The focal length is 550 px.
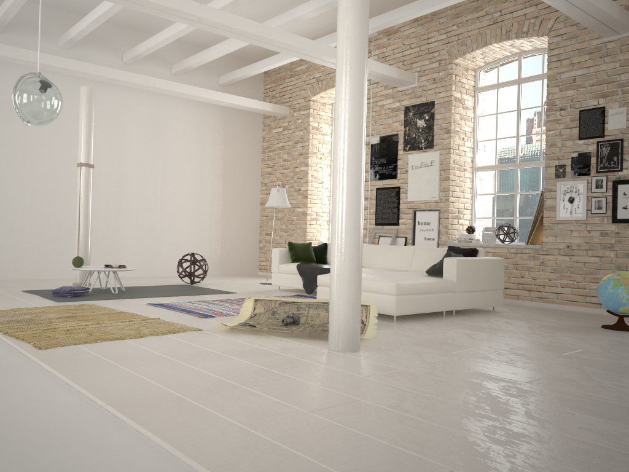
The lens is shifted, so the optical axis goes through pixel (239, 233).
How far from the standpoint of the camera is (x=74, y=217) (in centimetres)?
993

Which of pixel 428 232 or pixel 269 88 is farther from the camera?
pixel 269 88

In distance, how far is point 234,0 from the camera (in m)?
7.57

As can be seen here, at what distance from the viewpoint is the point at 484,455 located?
2.18 meters

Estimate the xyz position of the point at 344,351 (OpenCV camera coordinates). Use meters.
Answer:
(0.78, 0.88, 4.08)

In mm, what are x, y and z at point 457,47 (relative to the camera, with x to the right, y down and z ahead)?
(3443, -2927, 8614)

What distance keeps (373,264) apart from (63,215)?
17.9 ft

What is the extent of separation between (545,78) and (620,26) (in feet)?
5.41

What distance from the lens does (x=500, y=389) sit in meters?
3.16

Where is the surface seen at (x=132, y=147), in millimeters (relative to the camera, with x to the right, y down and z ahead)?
(-2052, -1663, 10598)

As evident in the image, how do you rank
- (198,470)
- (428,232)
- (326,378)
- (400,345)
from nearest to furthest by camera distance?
(198,470)
(326,378)
(400,345)
(428,232)

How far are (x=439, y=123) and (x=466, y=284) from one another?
3492 mm

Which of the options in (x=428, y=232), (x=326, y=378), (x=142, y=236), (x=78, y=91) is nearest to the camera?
(x=326, y=378)

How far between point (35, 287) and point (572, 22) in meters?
8.34

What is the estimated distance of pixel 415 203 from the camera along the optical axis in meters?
9.18

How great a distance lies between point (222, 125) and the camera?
11.8m

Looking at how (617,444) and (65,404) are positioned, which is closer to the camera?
(617,444)

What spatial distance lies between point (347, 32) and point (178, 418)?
305cm

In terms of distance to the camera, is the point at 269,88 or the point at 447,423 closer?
the point at 447,423

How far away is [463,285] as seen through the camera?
6.32 metres

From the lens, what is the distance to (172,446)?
2.17m

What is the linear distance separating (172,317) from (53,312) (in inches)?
48.8

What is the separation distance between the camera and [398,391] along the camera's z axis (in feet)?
10.0
